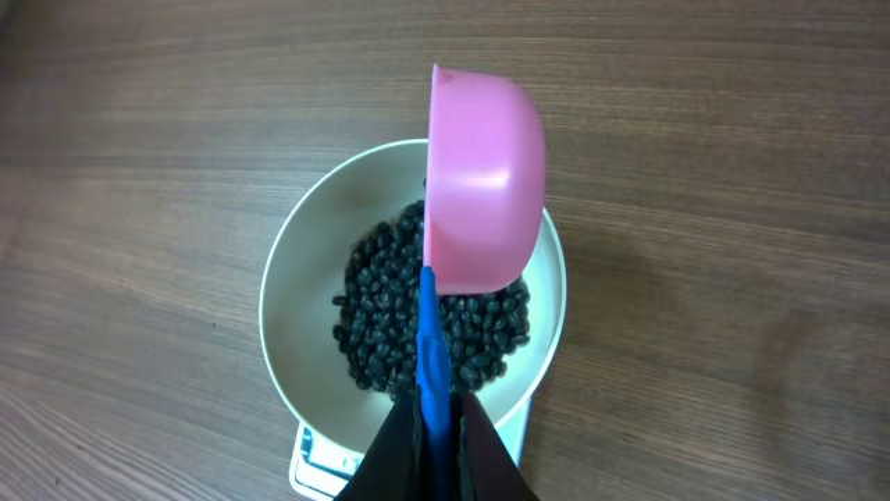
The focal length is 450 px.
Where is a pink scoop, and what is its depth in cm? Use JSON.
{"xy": [487, 162], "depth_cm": 11.5}
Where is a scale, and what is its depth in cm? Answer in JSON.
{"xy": [326, 464], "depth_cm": 30.4}
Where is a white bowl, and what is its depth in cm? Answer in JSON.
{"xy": [359, 195], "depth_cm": 27.8}
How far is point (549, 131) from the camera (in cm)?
34.1
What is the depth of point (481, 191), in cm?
11.5
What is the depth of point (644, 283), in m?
0.292
